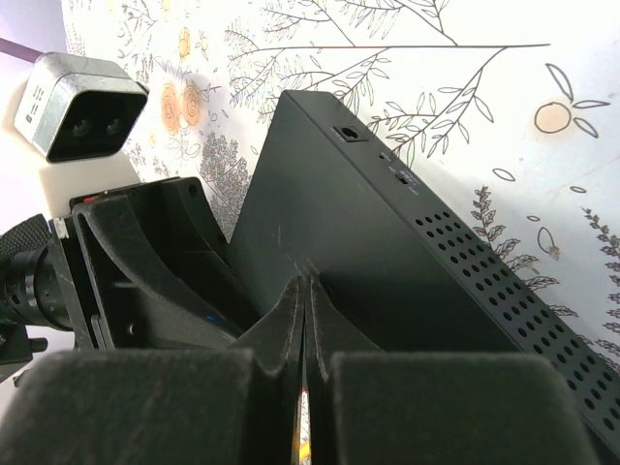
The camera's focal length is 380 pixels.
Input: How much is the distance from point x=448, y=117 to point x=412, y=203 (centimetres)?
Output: 3.1 cm.
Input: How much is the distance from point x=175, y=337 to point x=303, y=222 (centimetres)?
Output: 8.2 cm.
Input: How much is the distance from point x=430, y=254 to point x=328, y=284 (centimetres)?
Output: 4.6 cm.
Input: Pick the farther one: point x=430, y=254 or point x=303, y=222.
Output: Point x=303, y=222.
